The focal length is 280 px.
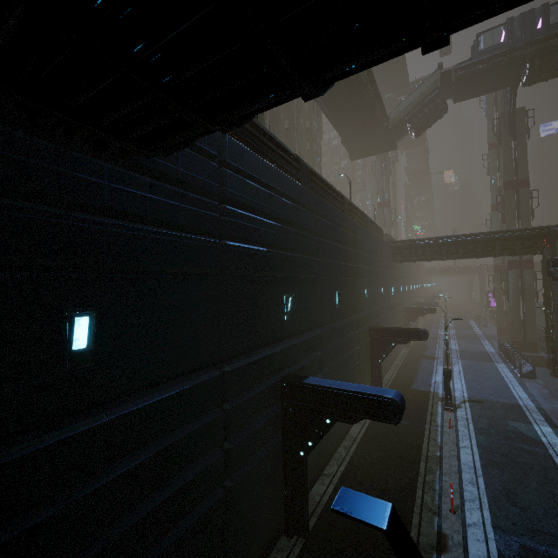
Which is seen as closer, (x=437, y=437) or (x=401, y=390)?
(x=437, y=437)

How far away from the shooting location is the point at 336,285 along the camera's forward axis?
14695 millimetres

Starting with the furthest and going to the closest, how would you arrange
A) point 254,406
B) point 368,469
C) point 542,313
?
point 542,313, point 368,469, point 254,406

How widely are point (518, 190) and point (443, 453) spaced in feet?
105

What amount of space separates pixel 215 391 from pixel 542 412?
20606 millimetres

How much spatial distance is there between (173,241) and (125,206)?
1078 millimetres

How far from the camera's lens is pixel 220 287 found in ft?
23.2

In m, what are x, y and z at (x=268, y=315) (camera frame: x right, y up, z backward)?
(-0.32, -1.16, -8.98)

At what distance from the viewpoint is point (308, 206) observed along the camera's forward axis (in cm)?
1143

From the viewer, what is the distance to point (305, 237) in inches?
436

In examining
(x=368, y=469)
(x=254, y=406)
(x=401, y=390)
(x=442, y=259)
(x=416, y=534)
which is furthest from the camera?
(x=442, y=259)

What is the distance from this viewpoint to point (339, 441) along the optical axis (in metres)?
14.1

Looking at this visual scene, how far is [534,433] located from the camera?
1436 cm

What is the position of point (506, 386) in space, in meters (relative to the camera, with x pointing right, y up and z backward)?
(16.98, -8.05, -20.86)

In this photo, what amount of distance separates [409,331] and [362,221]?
27.8ft

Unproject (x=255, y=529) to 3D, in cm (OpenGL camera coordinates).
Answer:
(-66, -716, -797)

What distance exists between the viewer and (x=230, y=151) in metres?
7.31

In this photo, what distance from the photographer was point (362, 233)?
741 inches

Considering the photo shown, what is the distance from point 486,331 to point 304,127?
41443 mm

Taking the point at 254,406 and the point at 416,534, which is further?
the point at 416,534

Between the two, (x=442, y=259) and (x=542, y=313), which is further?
(x=542, y=313)

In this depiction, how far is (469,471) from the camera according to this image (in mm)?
11641

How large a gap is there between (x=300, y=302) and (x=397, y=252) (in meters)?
20.6
